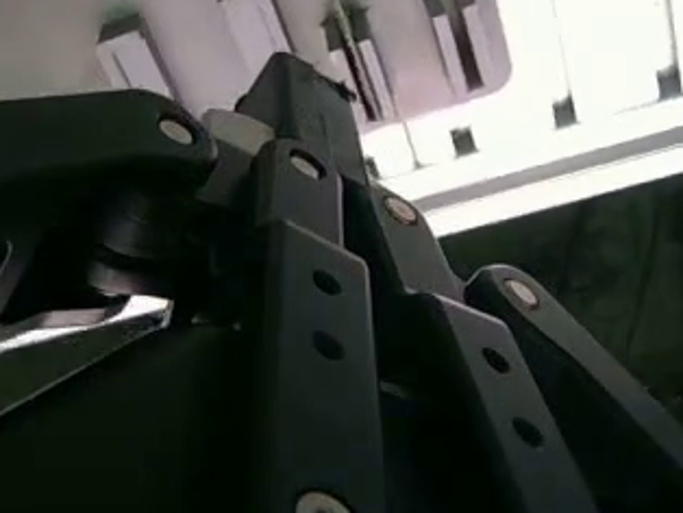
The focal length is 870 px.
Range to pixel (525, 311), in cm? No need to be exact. It's roughly 12 centimetres from the lens.
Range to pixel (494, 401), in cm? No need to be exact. It's roughly 9 centimetres from the lens.
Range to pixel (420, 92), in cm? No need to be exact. It's roughly 32 centimetres from the lens.
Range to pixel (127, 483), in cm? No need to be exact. It's roughly 7 centimetres from the lens.
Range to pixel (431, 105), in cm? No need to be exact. It's roughly 33 centimetres from the lens.
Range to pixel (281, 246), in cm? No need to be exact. It's roughly 10 centimetres from the lens.
